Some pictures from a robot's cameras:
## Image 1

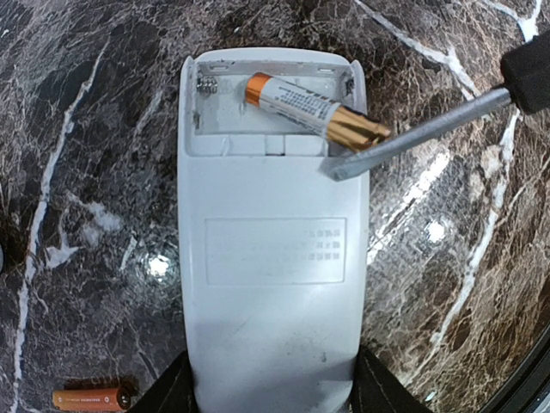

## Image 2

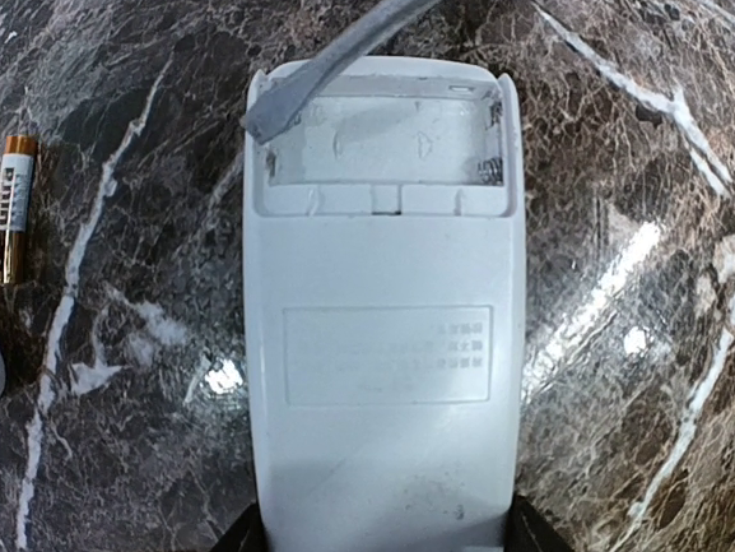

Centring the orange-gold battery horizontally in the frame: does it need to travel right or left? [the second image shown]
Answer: right
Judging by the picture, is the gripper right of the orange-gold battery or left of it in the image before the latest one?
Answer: right
